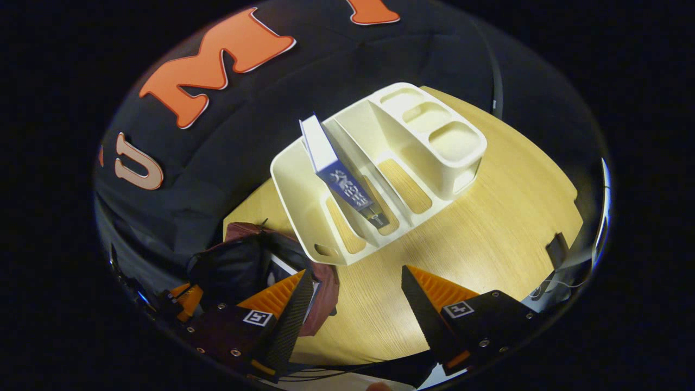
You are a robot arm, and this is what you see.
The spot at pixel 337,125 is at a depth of 0.310 m.
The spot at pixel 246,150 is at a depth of 0.443 m.
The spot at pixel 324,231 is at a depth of 0.374 m.
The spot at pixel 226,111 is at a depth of 0.291 m.
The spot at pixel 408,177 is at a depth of 0.370 m.
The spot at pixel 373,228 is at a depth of 0.349 m.
